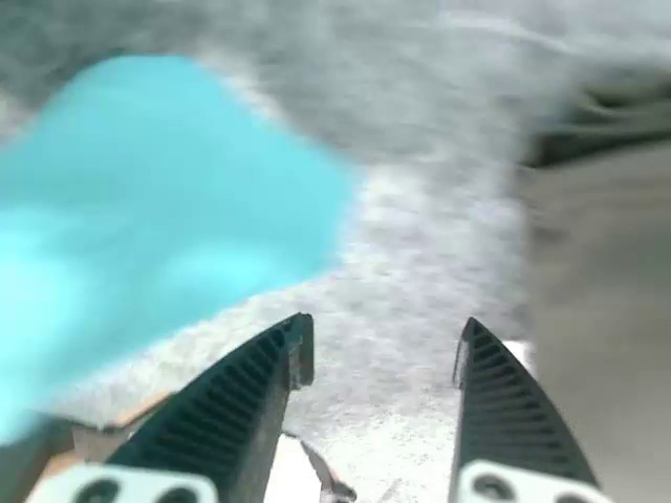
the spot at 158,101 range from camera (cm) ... 13.8
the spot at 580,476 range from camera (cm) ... 7.8
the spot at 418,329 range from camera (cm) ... 18.7
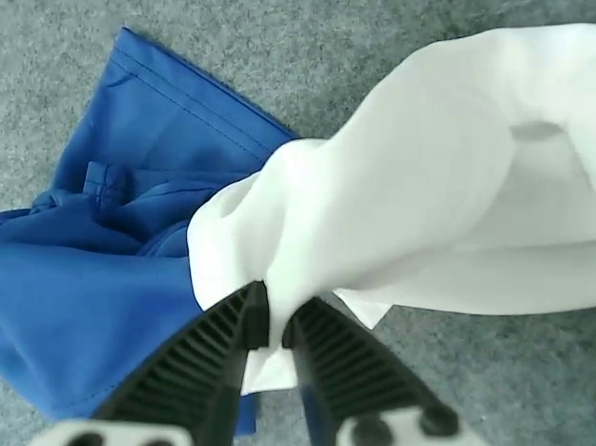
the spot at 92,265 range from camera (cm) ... 15.0
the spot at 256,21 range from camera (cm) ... 20.8
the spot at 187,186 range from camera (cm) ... 18.2
